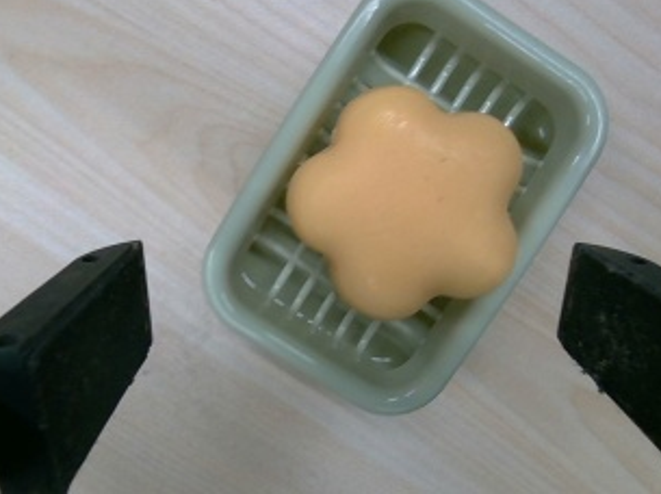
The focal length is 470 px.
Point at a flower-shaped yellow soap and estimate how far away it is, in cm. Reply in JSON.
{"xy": [399, 196], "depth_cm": 12.2}
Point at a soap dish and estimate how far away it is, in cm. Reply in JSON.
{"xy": [423, 40], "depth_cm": 15.4}
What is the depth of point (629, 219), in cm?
17.9
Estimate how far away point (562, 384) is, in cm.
18.2
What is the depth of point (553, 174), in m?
0.147
